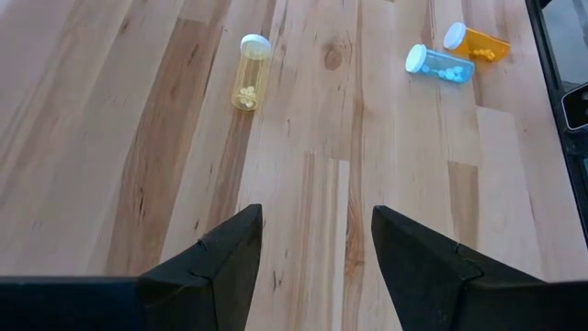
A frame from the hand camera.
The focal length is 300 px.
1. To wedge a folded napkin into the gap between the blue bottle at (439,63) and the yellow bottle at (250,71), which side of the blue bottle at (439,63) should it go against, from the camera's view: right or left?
left
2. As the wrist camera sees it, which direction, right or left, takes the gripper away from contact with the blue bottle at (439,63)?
left
